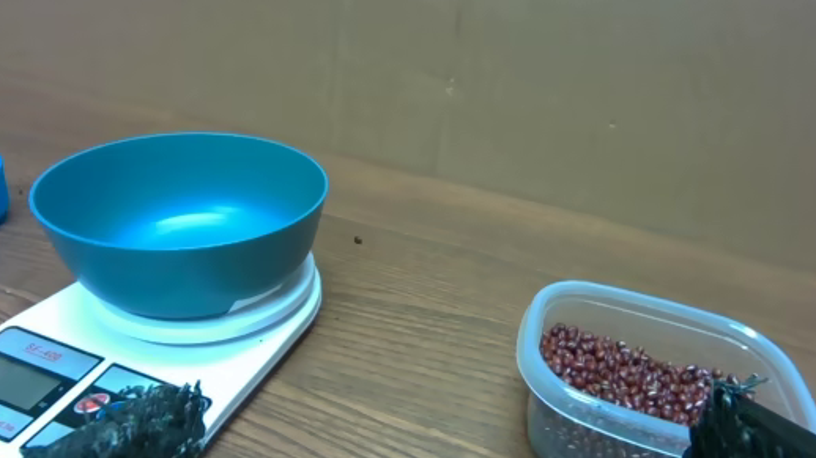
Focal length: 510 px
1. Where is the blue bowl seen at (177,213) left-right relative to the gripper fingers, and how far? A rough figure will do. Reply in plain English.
The left/right gap between the gripper fingers and the blue bowl seen at (177,213) measures 21cm to the left.
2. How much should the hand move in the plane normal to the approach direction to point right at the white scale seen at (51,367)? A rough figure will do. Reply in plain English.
In the gripper's frame, pointing the fingers straight at the white scale seen at (51,367) calls for a shift of 23cm to the left and 12cm down.
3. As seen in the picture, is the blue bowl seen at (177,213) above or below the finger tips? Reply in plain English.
In the picture, the blue bowl seen at (177,213) is above the finger tips.
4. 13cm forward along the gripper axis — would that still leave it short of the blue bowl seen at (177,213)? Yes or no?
Yes.
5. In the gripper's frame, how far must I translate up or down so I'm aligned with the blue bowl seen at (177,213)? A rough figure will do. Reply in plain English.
For the arm to point straight at the blue bowl seen at (177,213), its up/down shift in the gripper frame is 8cm down.
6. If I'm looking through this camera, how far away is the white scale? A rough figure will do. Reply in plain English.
The distance between the camera and the white scale comes out to 28cm.
